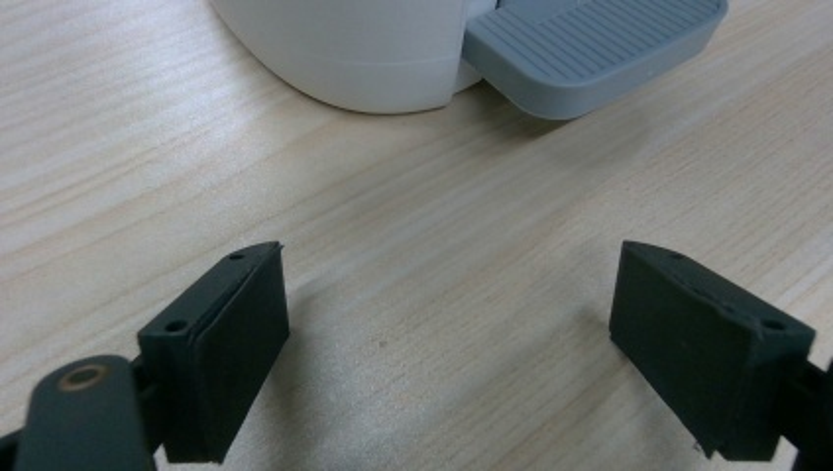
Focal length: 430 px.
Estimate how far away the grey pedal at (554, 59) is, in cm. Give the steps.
Physical size ~ 6.1 cm
Edge pixels: (466, 59), (686, 59)
Size in the image = 686 - 466 = 220 px
Depth = focal length * physical size / size in the image = 430 * 6.1 / 220 = 11.9 cm
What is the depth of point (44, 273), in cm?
11.2
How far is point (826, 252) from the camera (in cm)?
12.1
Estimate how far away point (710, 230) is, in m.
0.123
